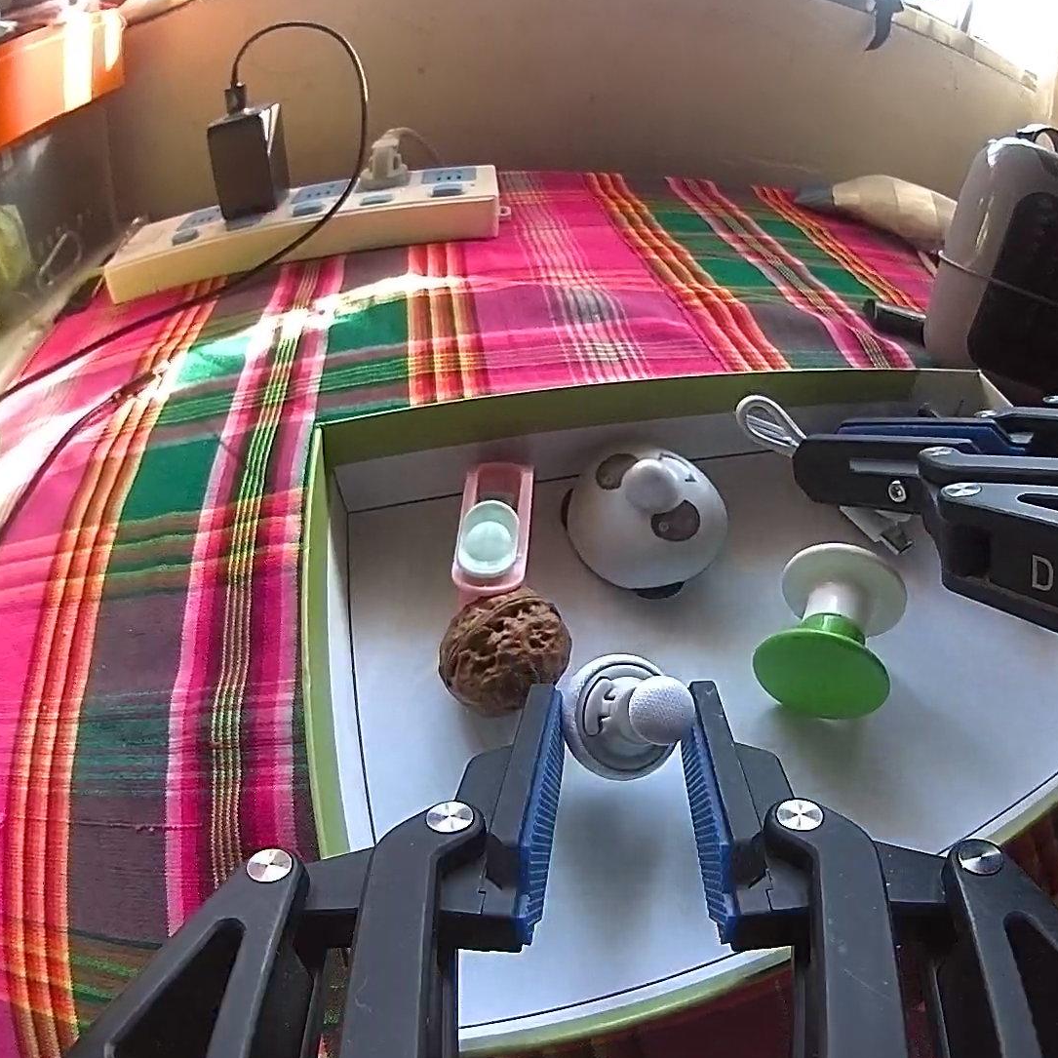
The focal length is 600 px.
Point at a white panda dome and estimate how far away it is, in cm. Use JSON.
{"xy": [647, 522], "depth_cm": 15.5}
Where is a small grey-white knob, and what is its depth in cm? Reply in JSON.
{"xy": [630, 722], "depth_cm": 10.3}
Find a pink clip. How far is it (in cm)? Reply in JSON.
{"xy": [489, 541], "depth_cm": 13.9}
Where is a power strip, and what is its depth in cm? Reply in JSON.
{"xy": [301, 219], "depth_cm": 26.1}
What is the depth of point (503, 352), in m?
0.226
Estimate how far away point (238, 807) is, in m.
0.112
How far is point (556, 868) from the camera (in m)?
0.115
